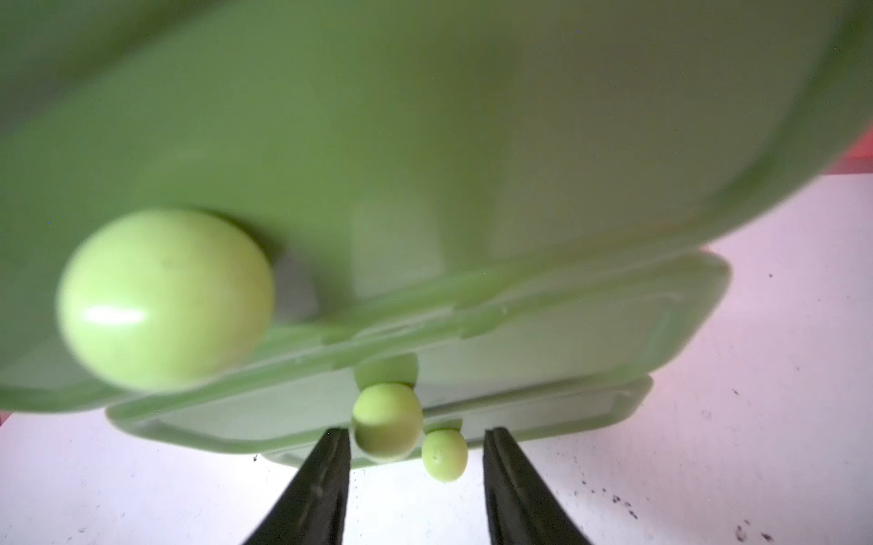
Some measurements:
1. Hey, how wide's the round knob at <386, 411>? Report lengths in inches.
around 0.9 in
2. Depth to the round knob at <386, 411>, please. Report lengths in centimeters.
around 9.7 cm
